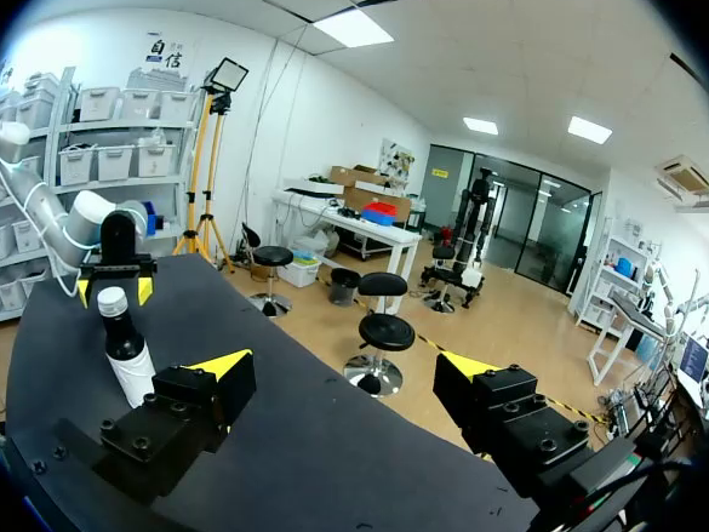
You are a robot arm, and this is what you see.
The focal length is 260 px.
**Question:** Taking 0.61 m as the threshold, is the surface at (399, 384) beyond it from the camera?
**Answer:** yes

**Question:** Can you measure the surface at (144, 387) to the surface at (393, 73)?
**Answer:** 3.65 m

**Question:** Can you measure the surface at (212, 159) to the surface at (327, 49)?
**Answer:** 1.91 m

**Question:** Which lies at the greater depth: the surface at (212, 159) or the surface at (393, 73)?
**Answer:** the surface at (393, 73)

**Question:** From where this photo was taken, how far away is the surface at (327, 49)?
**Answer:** 2.17 m

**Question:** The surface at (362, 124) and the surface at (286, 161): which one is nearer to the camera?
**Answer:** the surface at (286, 161)

